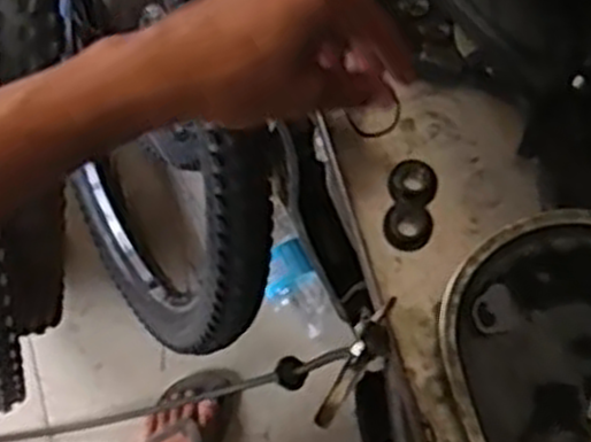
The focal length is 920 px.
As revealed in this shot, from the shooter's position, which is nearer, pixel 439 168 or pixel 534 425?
pixel 534 425

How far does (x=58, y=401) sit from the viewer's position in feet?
4.72

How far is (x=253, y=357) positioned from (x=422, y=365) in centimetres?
87.0

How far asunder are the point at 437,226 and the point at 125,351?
0.95 m

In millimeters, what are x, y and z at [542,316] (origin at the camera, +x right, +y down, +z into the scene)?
(149, 58, 548)

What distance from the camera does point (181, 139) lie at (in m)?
1.24

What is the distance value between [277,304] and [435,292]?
2.747 ft

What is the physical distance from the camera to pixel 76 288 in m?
1.49

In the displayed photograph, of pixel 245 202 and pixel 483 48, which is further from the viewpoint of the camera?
pixel 245 202

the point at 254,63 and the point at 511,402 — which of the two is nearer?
the point at 254,63

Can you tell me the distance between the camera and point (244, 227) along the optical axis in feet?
3.03

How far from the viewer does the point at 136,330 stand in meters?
1.45

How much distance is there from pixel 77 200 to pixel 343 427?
539mm

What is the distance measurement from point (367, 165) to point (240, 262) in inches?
14.93

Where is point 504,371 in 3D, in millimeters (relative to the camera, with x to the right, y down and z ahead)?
(124, 89, 539)

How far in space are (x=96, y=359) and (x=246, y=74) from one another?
109.3 cm

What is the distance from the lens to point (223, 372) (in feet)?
4.58

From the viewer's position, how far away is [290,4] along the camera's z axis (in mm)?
432

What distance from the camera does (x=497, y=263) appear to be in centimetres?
55.0

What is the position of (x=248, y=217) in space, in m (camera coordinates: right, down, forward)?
(-0.046, -0.004, 0.917)

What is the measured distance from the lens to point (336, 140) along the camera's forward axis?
59.2 centimetres

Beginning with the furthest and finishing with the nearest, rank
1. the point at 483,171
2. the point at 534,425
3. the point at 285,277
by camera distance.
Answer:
the point at 285,277, the point at 483,171, the point at 534,425

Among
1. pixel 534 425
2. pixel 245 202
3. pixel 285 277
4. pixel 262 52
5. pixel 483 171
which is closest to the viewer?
pixel 262 52
